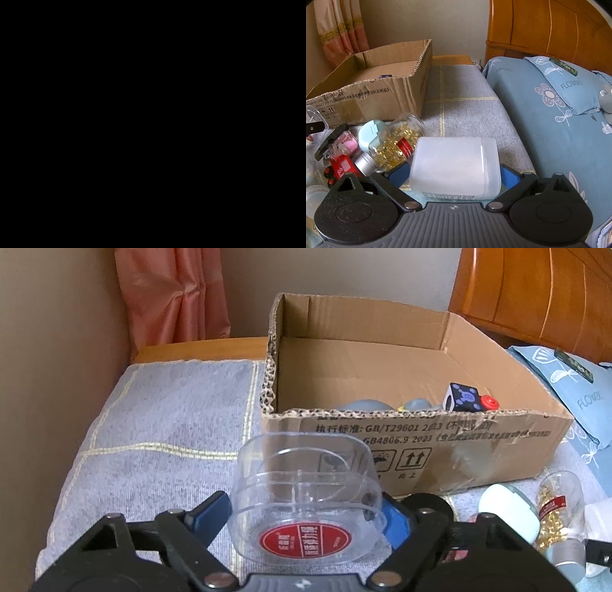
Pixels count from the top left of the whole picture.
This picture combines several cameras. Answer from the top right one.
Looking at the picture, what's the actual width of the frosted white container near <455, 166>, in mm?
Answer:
73 millimetres
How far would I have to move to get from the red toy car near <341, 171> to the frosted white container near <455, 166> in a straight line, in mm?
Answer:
140 millimetres
